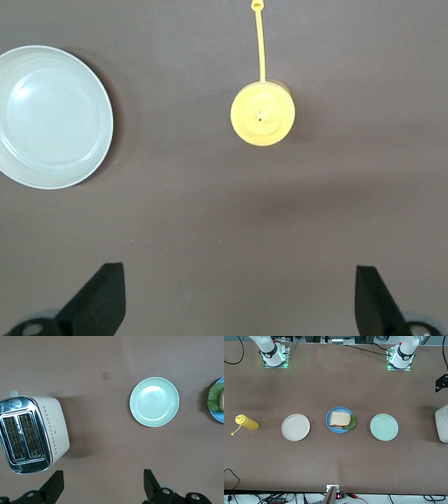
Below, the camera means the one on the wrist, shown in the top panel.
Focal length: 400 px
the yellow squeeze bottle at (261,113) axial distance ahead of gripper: 22 cm.
